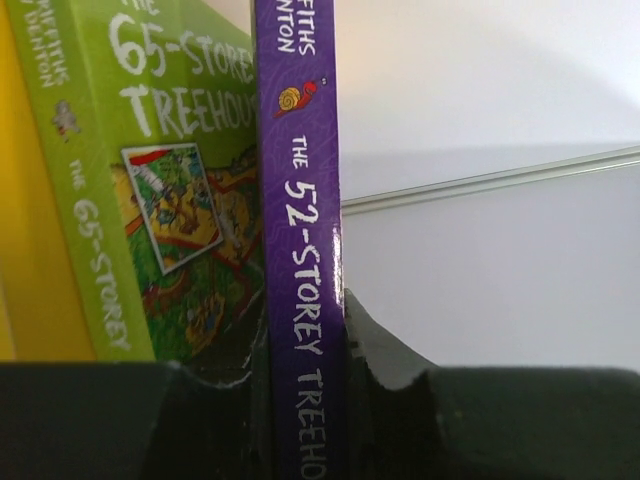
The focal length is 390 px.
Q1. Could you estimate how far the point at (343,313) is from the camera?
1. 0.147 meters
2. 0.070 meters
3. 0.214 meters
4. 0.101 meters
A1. 4

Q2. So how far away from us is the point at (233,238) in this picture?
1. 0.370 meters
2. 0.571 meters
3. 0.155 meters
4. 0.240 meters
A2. 3

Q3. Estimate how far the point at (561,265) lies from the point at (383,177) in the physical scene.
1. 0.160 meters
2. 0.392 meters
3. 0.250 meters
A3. 2

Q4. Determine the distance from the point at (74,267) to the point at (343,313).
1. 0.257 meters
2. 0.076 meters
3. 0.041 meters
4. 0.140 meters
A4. 2

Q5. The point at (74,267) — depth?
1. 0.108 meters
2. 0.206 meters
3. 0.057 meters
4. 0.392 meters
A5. 1

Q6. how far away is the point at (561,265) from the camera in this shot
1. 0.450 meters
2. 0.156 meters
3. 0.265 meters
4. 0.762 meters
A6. 4

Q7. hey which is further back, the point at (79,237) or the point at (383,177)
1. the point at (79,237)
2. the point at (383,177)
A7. 2

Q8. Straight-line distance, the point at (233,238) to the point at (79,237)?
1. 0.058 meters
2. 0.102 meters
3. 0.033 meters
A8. 1

